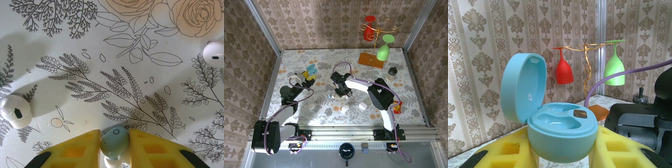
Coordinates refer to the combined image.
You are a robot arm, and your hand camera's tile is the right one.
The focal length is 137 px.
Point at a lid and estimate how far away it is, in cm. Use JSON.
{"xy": [523, 87], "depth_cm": 8.2}
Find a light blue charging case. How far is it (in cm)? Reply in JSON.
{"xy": [560, 134], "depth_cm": 6.0}
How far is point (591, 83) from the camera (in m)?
0.933
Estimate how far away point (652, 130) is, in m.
0.181
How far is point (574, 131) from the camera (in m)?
0.061
